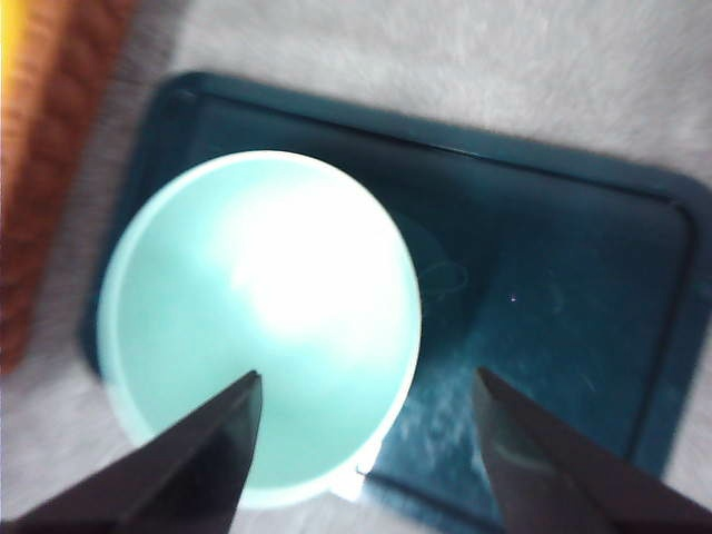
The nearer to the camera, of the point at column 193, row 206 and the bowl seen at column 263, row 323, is the point at column 193, row 206.
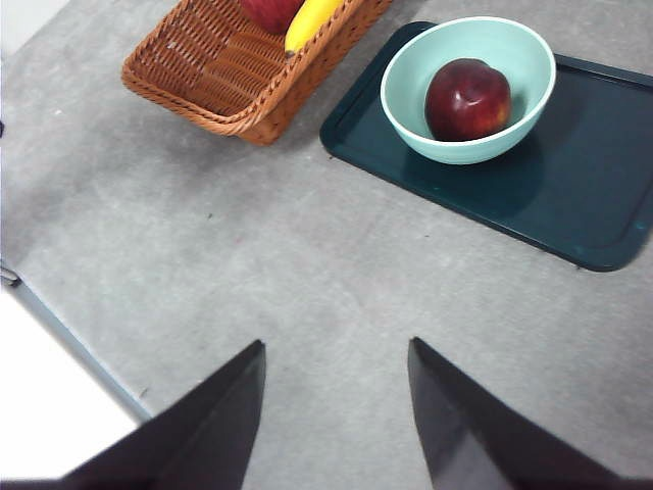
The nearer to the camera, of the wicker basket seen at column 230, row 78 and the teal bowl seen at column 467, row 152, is the teal bowl.
